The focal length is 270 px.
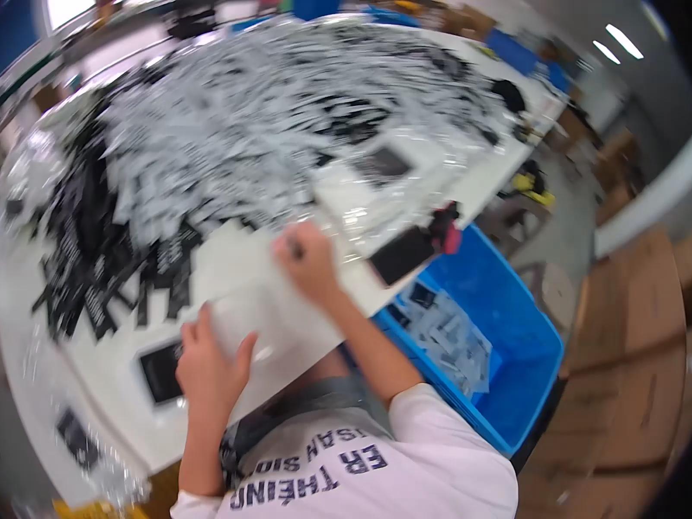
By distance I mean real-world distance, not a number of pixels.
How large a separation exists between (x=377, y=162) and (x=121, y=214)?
445 mm

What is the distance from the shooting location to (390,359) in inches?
13.22

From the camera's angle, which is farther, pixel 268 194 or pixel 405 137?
pixel 405 137

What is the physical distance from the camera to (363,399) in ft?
1.702

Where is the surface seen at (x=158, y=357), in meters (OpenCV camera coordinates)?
(-0.259, 0.138, 0.286)

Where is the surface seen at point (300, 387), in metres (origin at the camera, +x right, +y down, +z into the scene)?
(-0.090, 0.261, 0.495)

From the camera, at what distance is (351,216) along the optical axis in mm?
406

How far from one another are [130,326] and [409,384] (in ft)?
1.484

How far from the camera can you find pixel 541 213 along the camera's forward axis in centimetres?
120.7

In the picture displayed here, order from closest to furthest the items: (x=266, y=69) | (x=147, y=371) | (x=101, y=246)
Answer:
1. (x=147, y=371)
2. (x=101, y=246)
3. (x=266, y=69)

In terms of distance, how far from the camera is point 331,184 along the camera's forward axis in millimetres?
411

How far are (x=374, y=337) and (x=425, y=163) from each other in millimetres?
318

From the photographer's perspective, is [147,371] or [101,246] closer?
[147,371]

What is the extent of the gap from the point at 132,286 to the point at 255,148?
1.055 feet

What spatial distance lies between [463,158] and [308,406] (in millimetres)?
604

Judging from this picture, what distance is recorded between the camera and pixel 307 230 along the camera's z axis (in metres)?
0.306

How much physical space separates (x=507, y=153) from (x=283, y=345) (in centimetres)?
93.0

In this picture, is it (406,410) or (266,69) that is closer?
(406,410)

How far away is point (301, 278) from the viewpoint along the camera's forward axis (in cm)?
29.8

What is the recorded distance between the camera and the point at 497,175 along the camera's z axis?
0.695m

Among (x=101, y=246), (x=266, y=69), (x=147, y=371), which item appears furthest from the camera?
(x=266, y=69)

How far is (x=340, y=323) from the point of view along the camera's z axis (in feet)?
1.046

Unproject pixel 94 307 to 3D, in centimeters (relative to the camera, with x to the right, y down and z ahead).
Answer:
(-42.5, 8.3, 29.4)
